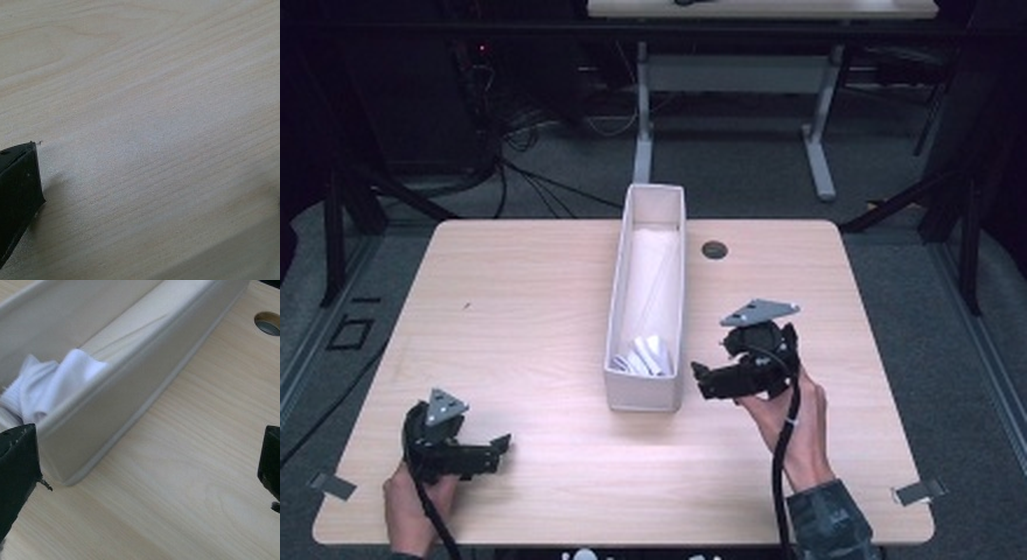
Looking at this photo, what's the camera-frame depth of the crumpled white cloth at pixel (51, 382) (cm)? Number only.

19

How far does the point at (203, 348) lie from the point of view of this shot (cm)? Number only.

32

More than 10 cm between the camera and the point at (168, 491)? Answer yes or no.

yes

